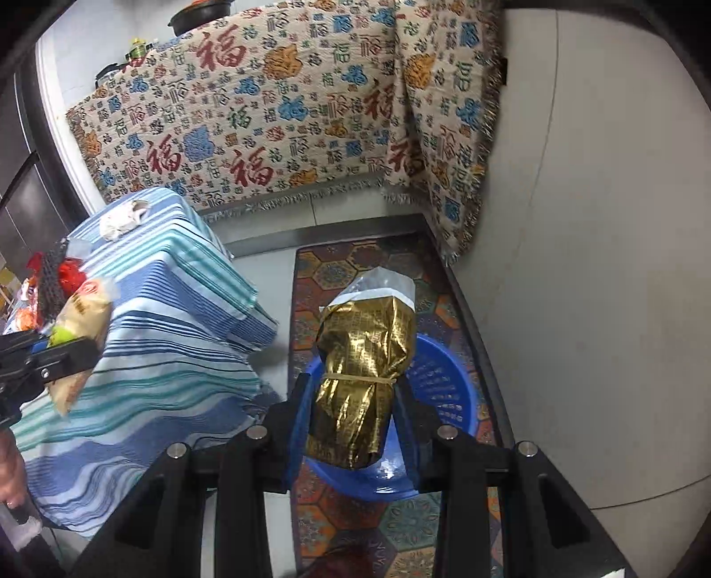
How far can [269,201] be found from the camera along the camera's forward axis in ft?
2.424

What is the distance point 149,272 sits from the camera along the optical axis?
24.6 cm

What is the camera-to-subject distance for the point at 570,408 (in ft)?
0.916

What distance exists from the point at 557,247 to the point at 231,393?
0.536 metres

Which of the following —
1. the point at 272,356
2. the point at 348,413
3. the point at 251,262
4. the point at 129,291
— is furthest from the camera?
the point at 251,262

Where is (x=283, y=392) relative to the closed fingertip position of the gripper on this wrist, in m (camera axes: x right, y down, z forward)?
(-0.163, 0.169, 0.486)

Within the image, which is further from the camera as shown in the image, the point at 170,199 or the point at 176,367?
the point at 170,199

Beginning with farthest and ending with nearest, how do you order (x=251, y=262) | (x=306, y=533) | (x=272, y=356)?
(x=251, y=262), (x=272, y=356), (x=306, y=533)

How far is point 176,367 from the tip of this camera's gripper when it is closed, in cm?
24.7

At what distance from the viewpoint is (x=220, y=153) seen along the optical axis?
1.907 ft

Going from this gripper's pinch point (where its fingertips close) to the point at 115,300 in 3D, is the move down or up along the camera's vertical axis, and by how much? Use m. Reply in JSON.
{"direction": "up", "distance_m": 0.044}

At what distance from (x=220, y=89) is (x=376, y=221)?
0.645m

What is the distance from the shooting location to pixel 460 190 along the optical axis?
463mm

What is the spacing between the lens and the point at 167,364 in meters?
0.249

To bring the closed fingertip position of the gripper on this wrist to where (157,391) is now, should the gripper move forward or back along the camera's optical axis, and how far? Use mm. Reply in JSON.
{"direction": "forward", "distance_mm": 112}

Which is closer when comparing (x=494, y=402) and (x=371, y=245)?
(x=494, y=402)

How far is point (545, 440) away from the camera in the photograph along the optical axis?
0.333 metres

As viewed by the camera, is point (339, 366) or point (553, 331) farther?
point (553, 331)

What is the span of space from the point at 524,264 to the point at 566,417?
0.253m

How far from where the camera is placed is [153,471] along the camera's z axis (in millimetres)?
48

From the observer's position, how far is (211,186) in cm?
65.4

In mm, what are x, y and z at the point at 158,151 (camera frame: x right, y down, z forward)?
(-528, -426, 518)

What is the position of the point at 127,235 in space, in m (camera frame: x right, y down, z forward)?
(-0.354, -0.113, 0.315)

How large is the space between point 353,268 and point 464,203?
1.509 ft

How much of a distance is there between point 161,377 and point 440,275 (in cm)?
78.4

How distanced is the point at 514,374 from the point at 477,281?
21.6 cm

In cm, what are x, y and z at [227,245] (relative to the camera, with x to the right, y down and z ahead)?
(-43.3, -21.4, 87.3)
